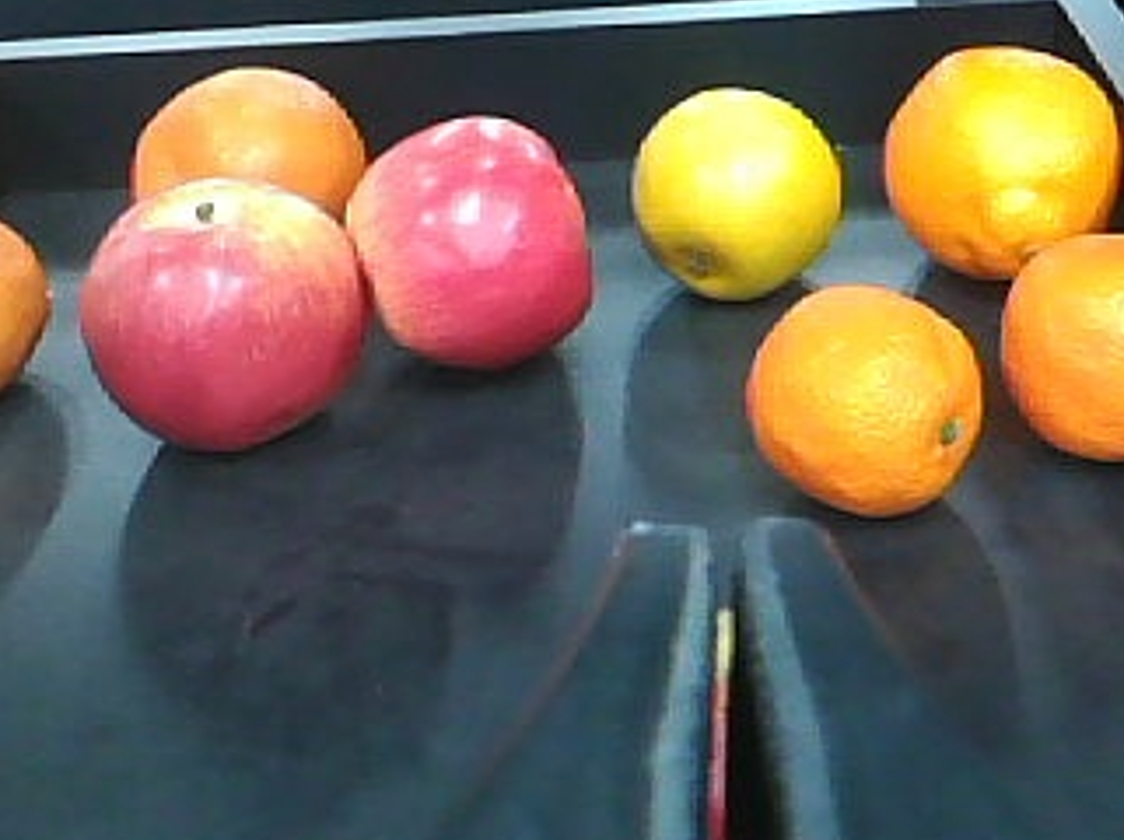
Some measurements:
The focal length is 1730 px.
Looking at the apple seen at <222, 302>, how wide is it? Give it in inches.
About 3.7 inches.
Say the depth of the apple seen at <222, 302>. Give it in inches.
About 23.0 inches.
